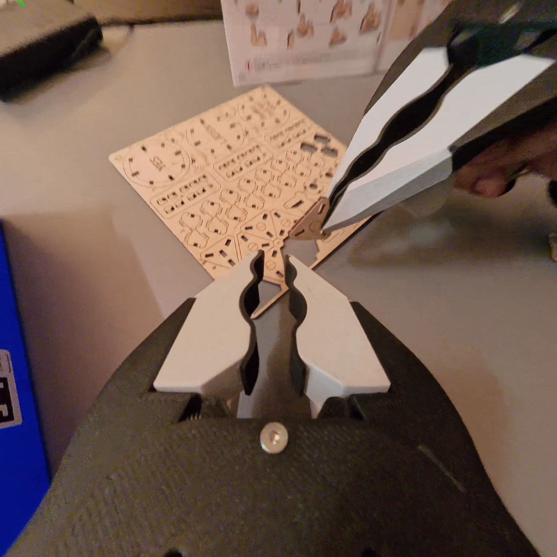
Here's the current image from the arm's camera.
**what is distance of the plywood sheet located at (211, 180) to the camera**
~20.2 centimeters

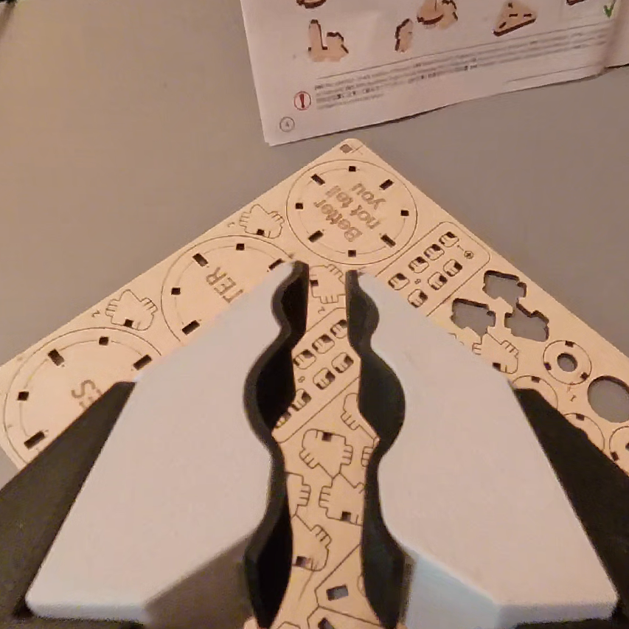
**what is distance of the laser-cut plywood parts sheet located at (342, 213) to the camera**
~24.5 centimeters

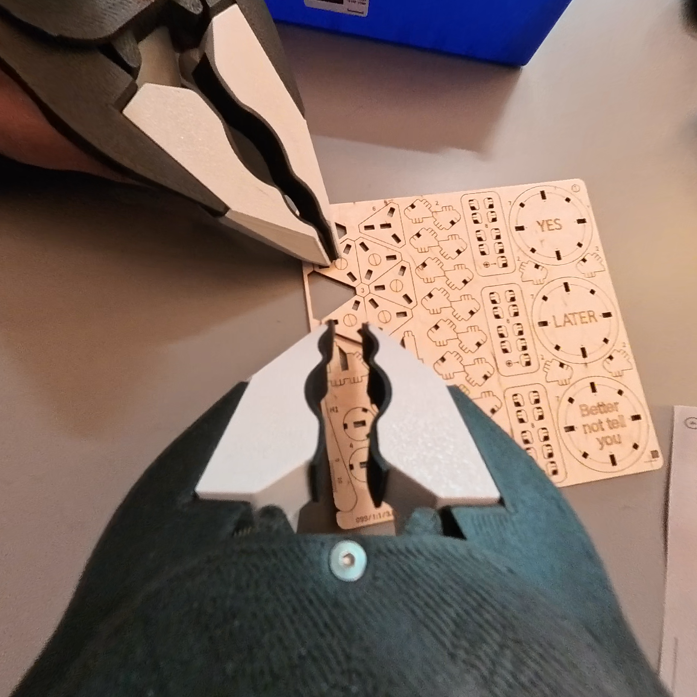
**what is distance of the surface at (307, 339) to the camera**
~11.6 centimeters

